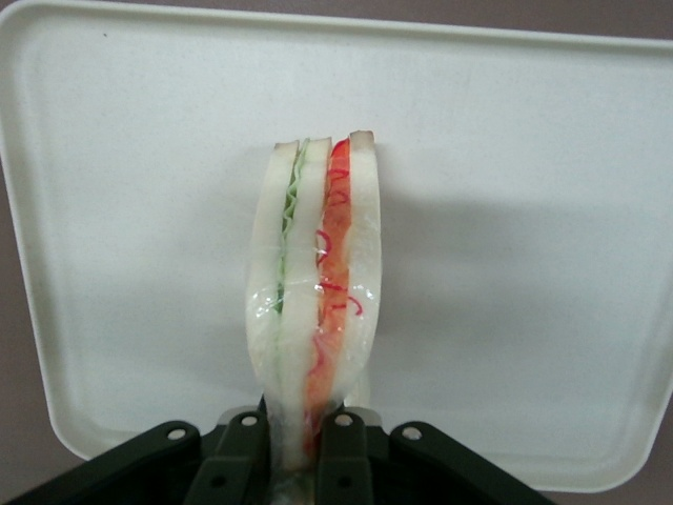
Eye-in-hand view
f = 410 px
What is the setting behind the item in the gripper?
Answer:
There is a pale, shallow tray on a brownish-grey surface.
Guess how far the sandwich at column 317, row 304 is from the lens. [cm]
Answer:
13.4
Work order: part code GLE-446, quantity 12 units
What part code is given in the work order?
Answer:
GLE-446
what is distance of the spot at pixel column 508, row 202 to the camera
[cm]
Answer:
21.9
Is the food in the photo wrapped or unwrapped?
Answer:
wrapped in clear plastic
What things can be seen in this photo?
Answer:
a sandwich, a white tray, black gripper jaws
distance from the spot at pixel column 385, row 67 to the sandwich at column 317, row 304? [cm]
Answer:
13.1
